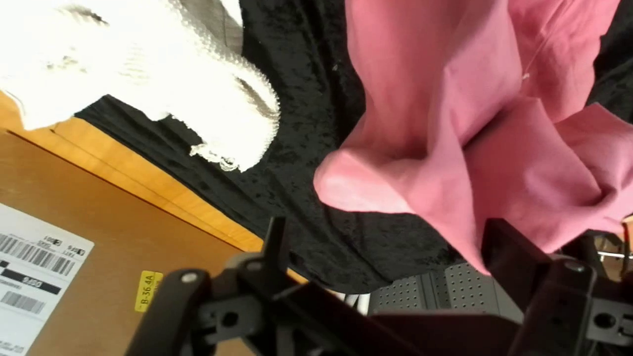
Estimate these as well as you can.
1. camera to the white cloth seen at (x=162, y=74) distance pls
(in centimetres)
26.5 centimetres
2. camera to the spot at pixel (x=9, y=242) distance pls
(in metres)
0.369 metres
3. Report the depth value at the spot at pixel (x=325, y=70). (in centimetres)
29.4 centimetres
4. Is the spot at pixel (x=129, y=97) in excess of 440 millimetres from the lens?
no
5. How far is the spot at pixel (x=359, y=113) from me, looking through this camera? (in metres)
0.319 metres
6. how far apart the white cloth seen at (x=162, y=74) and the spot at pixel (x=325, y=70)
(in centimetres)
12.3 centimetres
